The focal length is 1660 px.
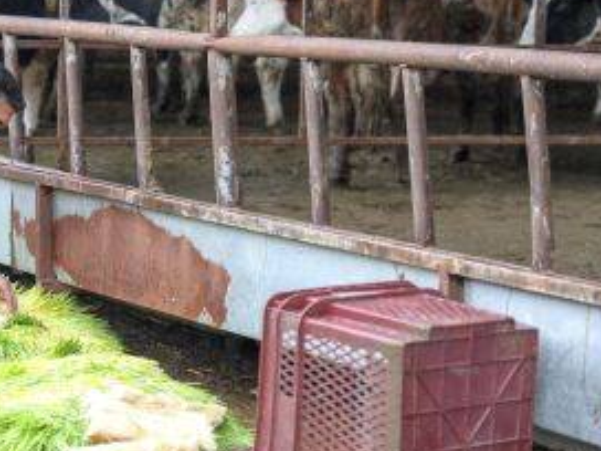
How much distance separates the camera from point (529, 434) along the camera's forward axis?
14.6 feet

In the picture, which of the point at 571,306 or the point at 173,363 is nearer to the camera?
the point at 571,306

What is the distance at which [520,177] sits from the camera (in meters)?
10.8

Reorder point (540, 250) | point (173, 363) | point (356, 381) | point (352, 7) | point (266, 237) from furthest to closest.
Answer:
point (352, 7)
point (173, 363)
point (266, 237)
point (540, 250)
point (356, 381)

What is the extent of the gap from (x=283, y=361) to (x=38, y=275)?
2898 millimetres

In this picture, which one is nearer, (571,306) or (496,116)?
(571,306)

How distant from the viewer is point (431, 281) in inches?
206

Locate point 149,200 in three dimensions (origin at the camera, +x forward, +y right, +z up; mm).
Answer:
(6411, -585, 98)

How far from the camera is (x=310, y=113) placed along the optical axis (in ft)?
18.6

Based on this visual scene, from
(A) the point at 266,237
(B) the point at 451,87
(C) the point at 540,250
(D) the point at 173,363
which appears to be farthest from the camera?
(B) the point at 451,87

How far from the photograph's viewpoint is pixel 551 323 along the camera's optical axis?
4.84 meters

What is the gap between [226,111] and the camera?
20.1ft

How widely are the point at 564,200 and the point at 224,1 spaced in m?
4.13

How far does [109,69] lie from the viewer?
55.6ft

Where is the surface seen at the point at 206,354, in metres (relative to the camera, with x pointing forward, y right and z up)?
(7.26, -0.41, -0.56)

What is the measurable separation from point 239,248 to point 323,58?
2.57 feet

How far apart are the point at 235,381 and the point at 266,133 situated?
635cm

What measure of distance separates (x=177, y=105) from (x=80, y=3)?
245cm

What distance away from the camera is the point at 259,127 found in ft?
45.0

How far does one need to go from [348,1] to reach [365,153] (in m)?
1.08

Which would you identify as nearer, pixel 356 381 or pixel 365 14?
pixel 356 381

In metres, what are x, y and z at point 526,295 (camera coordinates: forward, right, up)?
(4.91, 0.66, -0.20)

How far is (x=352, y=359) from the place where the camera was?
166 inches
